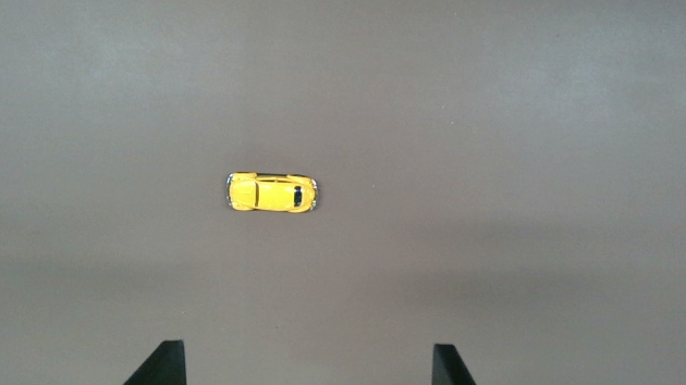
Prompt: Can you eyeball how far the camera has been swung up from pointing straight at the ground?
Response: 9°.

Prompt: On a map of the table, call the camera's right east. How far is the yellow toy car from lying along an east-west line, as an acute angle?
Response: 1°.

